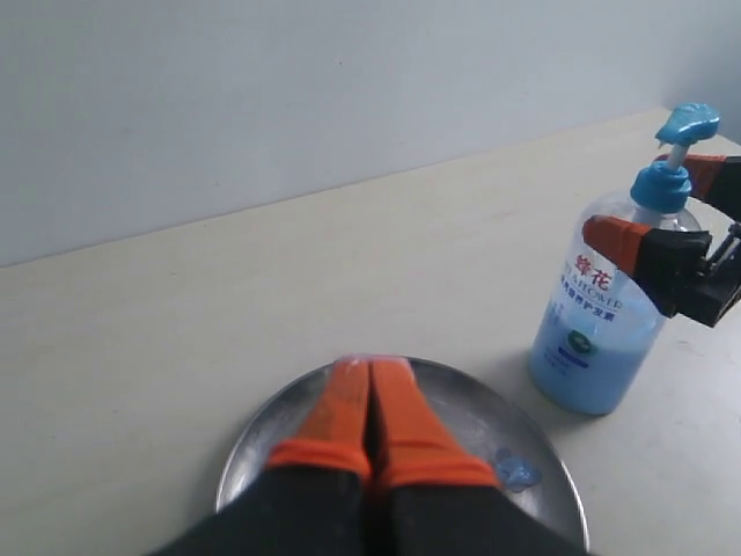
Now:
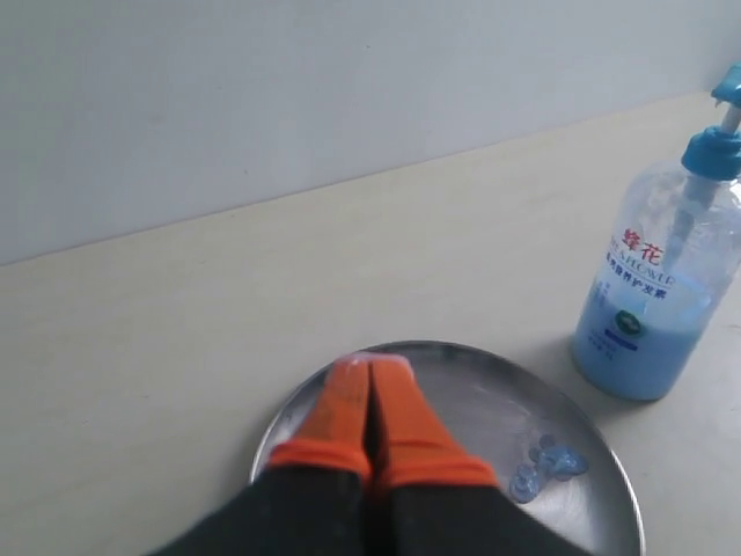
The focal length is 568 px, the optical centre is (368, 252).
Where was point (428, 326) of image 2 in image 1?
[393, 340]
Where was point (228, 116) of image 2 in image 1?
[199, 128]
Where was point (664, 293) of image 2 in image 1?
[612, 316]
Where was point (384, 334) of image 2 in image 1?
[350, 348]
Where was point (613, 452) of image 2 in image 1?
[563, 465]
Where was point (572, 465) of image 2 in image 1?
[526, 476]
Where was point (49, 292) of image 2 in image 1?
[13, 303]
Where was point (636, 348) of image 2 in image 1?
[587, 365]
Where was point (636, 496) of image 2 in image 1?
[583, 507]
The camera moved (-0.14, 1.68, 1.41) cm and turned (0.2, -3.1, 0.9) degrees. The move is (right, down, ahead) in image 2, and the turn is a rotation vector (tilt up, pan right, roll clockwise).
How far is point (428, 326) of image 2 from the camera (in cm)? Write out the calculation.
In image 1: (393, 340)
Lens distortion: small
Without the rotation = (393, 340) rotated by (-0.2, 3.1, -0.9) degrees = (425, 342)
Disparity in y = 342 - 326 = 16 px
Pixels from centre = 342 - 252 = 90 px
Depth = (focal length * move down - pixels from centre * move ahead) / disparity = (568 * 1.68 - 90 * 1.41) / 16 = (954.24 - 126.9) / 16 = 827.34 / 16 = 51.7 cm
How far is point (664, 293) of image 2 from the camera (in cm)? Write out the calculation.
In image 1: (612, 316)
Lens distortion: small
Without the rotation = (612, 316) rotated by (-0.2, 3.1, -0.9) degrees = (650, 315)
Disparity in y = 315 - 293 = 22 px
Pixels from centre = 315 - 252 = 63 px
Depth = (focal length * move down - pixels from centre * move ahead) / disparity = (568 * 1.68 - 63 * 1.41) / 22 = (954.24 - 88.83) / 22 = 865.41 / 22 = 39.3 cm
